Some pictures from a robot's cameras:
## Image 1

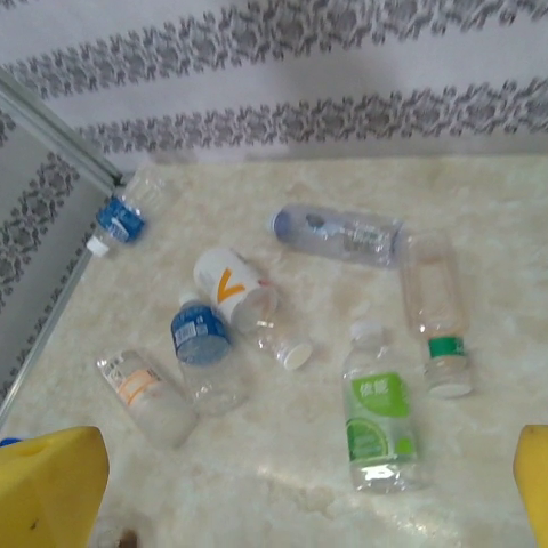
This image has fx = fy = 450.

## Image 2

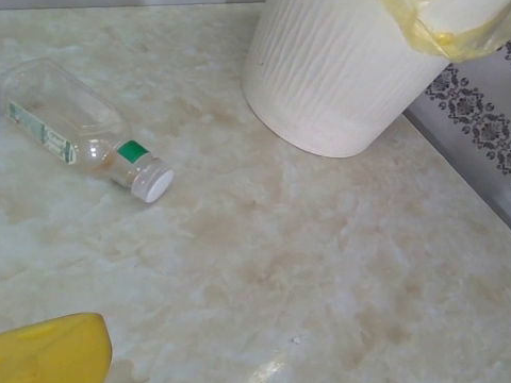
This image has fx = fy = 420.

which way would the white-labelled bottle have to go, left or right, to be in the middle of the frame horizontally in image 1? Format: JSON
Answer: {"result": "left"}
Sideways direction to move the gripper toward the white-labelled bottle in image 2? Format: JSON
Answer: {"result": "left"}
